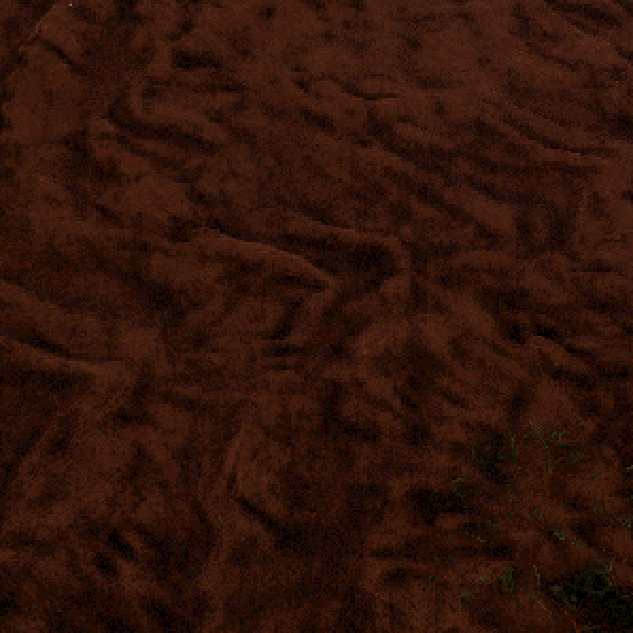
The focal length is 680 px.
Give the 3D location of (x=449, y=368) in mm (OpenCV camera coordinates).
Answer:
(309, 119, 1530)

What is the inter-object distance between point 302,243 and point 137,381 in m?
0.50

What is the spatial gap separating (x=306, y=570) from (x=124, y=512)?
370 mm

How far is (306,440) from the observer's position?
4.86ft

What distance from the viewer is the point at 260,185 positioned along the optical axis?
1804 mm

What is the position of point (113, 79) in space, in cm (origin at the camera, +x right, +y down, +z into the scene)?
(-55, -66, 198)

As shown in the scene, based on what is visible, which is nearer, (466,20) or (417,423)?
(417,423)

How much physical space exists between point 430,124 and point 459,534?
1.10m

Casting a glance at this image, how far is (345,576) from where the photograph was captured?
1.36 m

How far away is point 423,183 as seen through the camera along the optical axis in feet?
5.86

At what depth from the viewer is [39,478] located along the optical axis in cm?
146

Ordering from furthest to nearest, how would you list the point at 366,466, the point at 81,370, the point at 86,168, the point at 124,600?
the point at 86,168 → the point at 81,370 → the point at 366,466 → the point at 124,600

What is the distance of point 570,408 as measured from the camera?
147cm

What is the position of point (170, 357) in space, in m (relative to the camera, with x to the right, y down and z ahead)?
(-0.31, 0.09, 1.58)

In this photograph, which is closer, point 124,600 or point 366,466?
point 124,600

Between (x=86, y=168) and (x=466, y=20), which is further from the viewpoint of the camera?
(x=466, y=20)

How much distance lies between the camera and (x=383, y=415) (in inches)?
58.0

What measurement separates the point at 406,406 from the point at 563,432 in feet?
1.14

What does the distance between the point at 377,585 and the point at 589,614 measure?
43 centimetres

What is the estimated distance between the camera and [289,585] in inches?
53.4

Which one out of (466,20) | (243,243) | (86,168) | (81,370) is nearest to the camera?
(81,370)

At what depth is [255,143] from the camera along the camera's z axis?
1.86m

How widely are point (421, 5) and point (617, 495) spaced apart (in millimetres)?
1592
